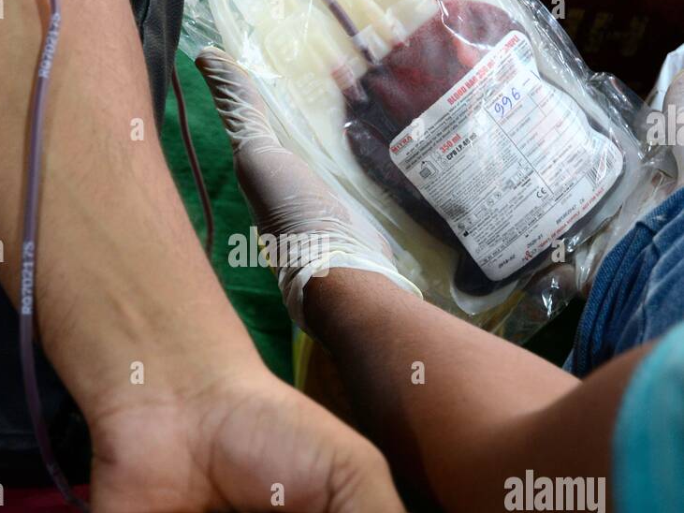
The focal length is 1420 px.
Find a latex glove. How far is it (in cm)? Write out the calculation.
Pixel: (290, 193)
Edge pixels: (199, 55), (420, 298)
Span in pixels = sqrt((420 - 199)**2 + (298 - 55)**2) = 328 px
True span ~ 16.9 cm
Depth = focal length * true span / span in pixels = 1420 * 16.9 / 328 = 73.2 cm
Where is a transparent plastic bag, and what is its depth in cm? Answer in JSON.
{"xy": [414, 65], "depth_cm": 75.1}
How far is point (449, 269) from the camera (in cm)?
78.4
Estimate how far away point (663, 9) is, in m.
0.900
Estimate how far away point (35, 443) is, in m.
0.585
